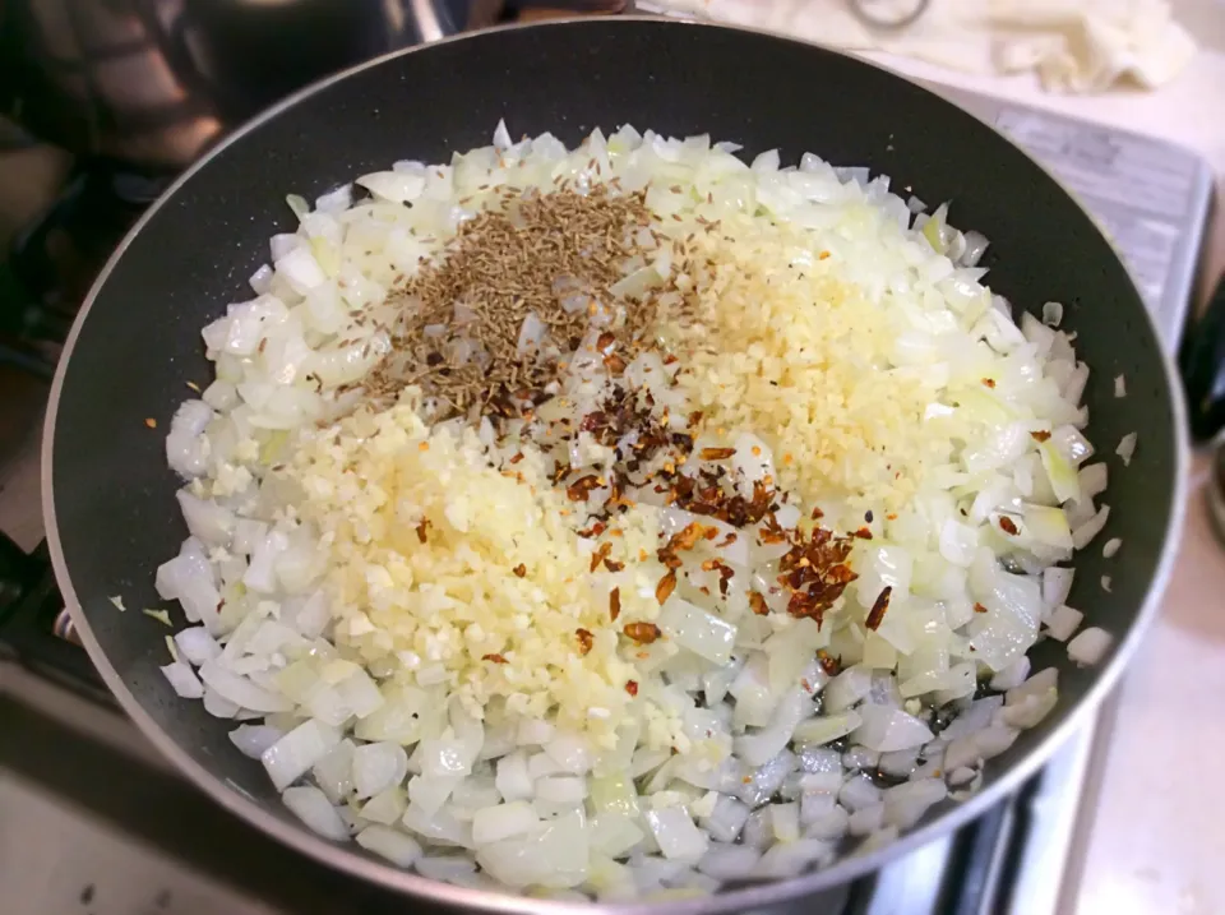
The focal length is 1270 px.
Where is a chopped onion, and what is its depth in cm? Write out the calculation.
Pixel: (297, 752)
Opposite edges: (268, 775), (333, 728)
Size in pixels = √((333 - 268)² + (775 - 728)²) = 80 px
Actual size ≈ 1.8 cm
Distance = focal length · actual size / size in pixels = 1270 · 1.8 / 80 = 28.6 cm
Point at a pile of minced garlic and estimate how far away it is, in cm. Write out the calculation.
Pixel: (476, 568)
Opposite edges: (304, 449), (671, 736)
Size in pixels = √((671 - 304)² + (736 - 449)²) = 466 px
Actual size ≈ 10.5 cm
Distance = focal length · actual size / size in pixels = 1270 · 10.5 / 466 = 28.6 cm
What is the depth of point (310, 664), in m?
0.29
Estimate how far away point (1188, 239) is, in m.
0.37
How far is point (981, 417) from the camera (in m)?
0.32
